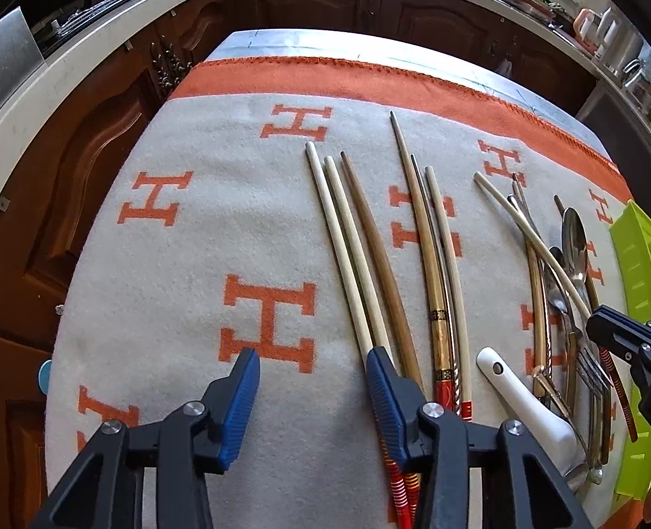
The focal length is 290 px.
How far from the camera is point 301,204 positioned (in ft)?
0.535

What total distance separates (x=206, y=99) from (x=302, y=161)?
0.122 metres

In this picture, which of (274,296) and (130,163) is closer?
(274,296)

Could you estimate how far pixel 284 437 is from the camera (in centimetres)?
11.2

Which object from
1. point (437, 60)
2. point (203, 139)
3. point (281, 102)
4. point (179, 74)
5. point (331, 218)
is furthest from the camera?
point (179, 74)

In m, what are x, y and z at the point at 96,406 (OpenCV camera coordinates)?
(-0.123, 0.075, 0.103)

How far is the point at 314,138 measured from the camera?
0.188 m

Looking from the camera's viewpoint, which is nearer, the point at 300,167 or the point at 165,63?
the point at 300,167

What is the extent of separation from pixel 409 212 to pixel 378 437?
127mm

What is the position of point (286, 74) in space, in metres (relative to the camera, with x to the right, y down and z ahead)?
(-0.034, -0.181, 0.227)

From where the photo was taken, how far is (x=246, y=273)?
143 mm

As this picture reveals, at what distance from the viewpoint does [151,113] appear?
0.307 m

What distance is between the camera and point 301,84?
0.219 meters

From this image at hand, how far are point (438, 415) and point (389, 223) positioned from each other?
0.114 m

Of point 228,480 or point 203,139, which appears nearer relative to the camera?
point 228,480

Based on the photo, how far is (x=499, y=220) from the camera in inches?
6.84

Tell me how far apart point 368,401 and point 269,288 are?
73 millimetres

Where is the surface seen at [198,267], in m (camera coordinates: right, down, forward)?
(-0.067, 0.001, 0.142)

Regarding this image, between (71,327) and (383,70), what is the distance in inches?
13.57

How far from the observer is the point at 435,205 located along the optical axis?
17.1 cm

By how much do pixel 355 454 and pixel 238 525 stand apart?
69 mm

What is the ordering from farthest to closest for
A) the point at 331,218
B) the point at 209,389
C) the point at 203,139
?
the point at 203,139 > the point at 331,218 > the point at 209,389

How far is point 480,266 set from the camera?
0.157 meters
